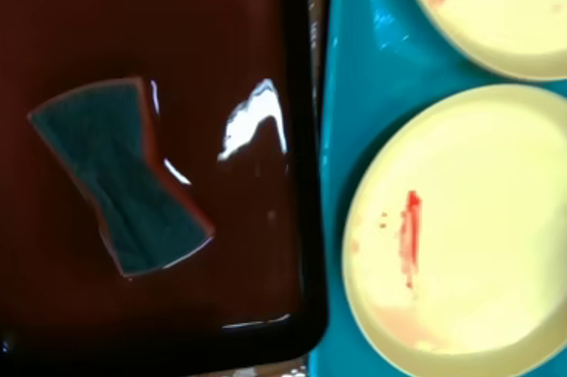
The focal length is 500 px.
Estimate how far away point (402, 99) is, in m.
0.282
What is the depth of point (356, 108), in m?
0.278
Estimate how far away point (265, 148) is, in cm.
27.2
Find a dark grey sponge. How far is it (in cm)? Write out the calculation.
Position in the image: (120, 174)
Opposite edges: (78, 87), (166, 267)
Apparent size = √((166 − 78)² + (267 − 87)²) = 200 px
Physical size ≈ 9.2 cm
Depth = focal length × physical size ÷ apparent size = 500 × 9.2 ÷ 200 = 23.0 cm
